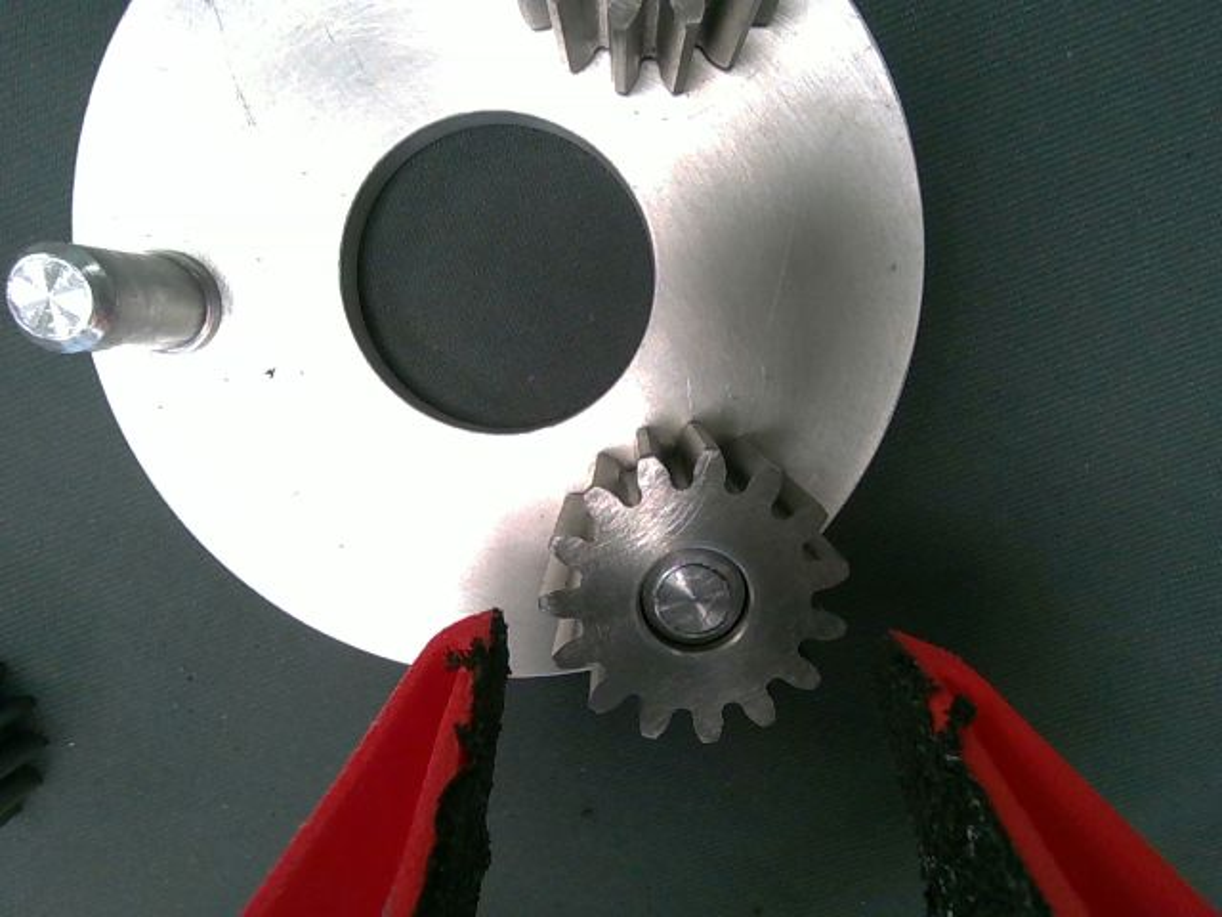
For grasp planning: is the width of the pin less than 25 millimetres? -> Yes
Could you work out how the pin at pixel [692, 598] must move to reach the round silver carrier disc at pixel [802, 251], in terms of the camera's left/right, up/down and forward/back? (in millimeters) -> Right: 19 millimetres, up: 51 millimetres and forward: 19 millimetres
